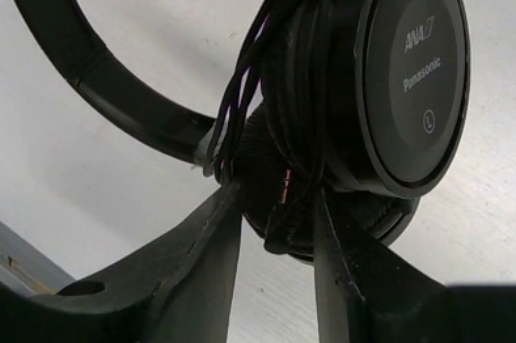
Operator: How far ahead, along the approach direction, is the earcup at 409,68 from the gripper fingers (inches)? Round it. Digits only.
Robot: 1
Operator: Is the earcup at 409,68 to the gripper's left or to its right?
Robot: right
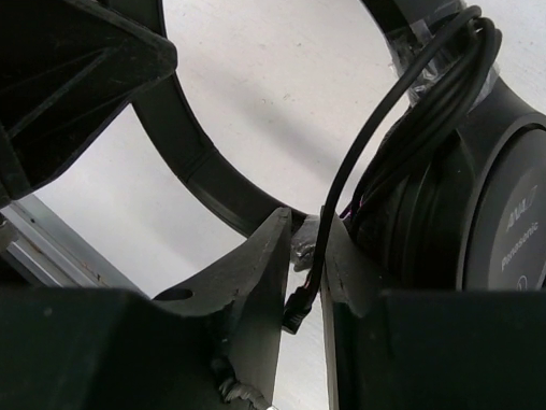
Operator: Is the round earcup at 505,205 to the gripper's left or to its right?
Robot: right
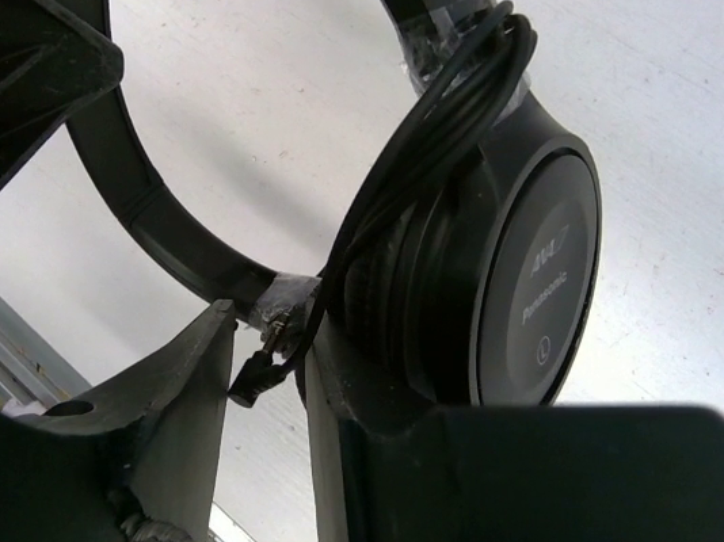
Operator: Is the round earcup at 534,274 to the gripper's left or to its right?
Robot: right
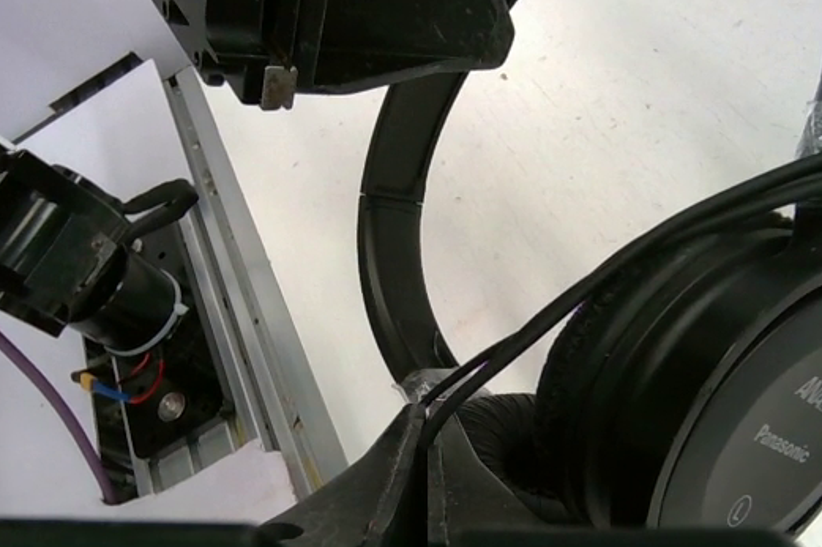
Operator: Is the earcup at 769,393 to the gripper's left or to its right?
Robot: right
